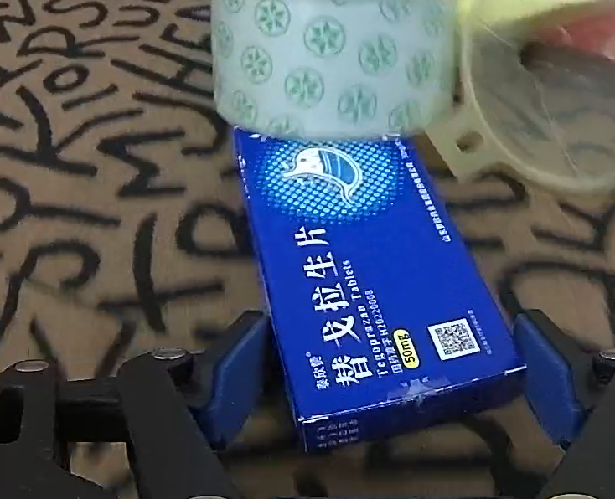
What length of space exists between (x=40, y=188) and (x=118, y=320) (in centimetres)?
6.8

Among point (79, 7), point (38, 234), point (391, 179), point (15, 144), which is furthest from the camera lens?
point (79, 7)

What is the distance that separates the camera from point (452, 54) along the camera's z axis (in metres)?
0.19

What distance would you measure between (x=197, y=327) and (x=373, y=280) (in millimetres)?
54

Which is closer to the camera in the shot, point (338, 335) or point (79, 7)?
point (338, 335)

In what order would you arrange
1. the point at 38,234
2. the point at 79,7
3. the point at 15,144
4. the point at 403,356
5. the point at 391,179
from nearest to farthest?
the point at 403,356, the point at 391,179, the point at 38,234, the point at 15,144, the point at 79,7

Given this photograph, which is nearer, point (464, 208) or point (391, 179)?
point (391, 179)

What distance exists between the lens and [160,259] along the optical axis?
18.7cm

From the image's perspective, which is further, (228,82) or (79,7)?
(79,7)

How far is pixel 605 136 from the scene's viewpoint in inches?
8.23

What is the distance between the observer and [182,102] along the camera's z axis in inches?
9.57

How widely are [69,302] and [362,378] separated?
0.09m

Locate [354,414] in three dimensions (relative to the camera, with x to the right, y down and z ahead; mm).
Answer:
(9, 33, 124)

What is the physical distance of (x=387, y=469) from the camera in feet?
0.47

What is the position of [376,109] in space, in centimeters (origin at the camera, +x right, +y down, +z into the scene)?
(2.1, -4.2, 18.6)

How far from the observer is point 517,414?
0.495 ft

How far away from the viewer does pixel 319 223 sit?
0.16 m

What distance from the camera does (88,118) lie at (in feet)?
0.77

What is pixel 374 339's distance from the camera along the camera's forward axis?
134 mm

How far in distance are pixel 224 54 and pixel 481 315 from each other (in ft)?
0.39

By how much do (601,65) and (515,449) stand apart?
15.0 cm

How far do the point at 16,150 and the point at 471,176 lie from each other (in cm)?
17.1

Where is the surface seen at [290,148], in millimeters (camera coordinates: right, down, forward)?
(-5, -30, 188)
